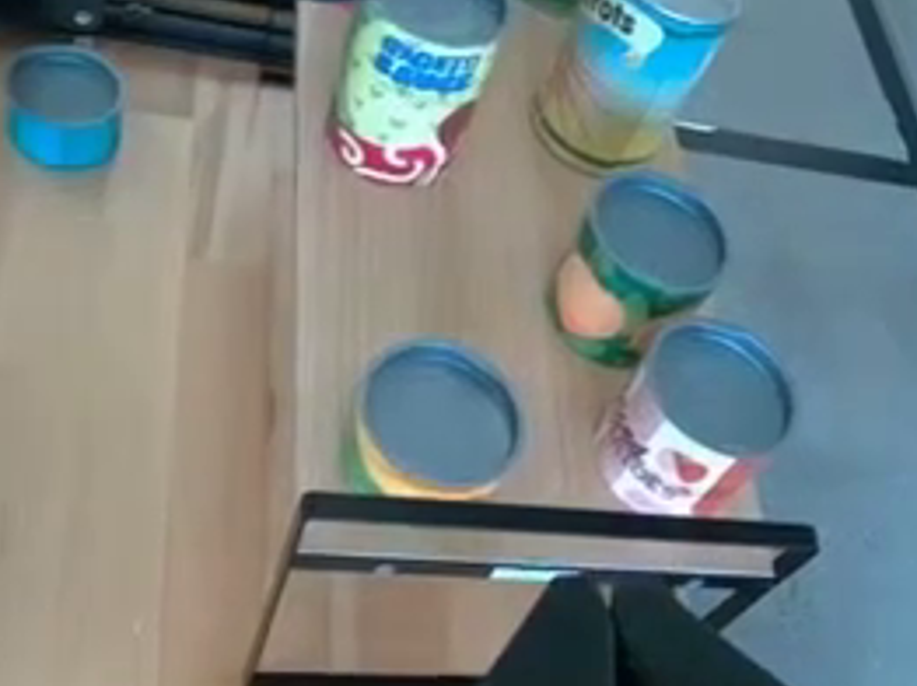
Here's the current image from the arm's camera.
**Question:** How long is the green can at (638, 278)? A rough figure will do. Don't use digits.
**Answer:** Eight centimetres.

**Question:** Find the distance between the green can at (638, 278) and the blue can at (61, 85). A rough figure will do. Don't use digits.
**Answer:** Thirty-eight centimetres.

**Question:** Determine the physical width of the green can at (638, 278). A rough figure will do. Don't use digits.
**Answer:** Five centimetres.

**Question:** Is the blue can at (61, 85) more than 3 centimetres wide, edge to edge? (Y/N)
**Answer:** Y.

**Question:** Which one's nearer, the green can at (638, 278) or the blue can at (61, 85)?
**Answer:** The green can.

